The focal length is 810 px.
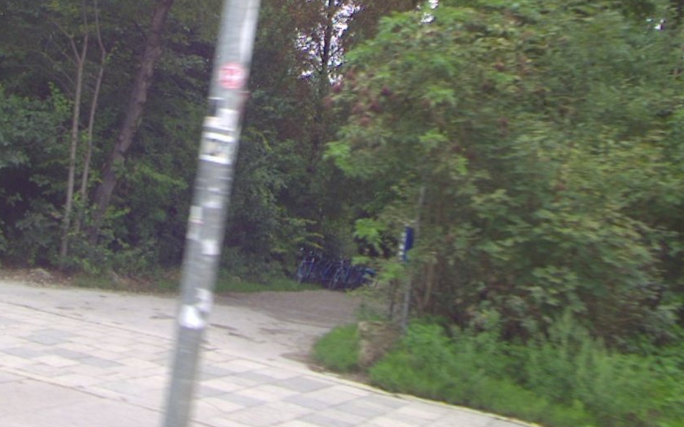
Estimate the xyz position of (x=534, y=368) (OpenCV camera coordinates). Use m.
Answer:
(1.69, 1.35, 7.91)

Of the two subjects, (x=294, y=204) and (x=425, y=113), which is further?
(x=294, y=204)

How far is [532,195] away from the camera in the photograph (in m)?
8.34

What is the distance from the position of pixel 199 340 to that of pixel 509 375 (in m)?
3.09

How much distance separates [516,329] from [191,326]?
11.7 feet

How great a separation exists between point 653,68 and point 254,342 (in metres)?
6.45

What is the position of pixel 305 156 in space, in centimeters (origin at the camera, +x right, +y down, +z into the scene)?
(-144, -206, 3075)

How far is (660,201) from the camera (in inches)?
363

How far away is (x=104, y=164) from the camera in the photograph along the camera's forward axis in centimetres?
1845

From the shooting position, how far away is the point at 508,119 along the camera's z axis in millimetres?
9427

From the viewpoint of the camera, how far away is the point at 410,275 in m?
9.11

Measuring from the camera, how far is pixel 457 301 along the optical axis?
9770 millimetres

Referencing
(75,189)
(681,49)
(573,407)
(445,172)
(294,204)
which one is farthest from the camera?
(294,204)

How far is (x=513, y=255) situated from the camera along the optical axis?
827cm

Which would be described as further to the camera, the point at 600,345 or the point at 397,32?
the point at 397,32

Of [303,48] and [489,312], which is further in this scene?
[303,48]

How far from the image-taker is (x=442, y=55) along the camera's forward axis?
8.49m

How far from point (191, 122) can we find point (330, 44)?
1583 centimetres

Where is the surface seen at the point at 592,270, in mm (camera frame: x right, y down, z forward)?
(2315, 524, 8394)

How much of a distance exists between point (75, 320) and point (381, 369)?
3357mm

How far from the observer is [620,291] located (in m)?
8.63

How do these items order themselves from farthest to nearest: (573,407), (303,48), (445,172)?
(303,48)
(445,172)
(573,407)

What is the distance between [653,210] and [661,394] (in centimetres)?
232
